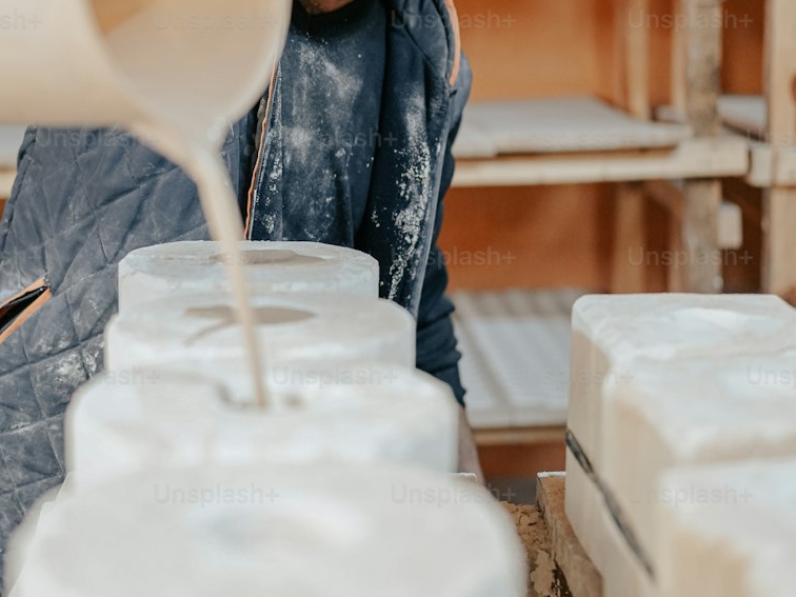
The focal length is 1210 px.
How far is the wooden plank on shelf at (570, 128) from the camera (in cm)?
188.1
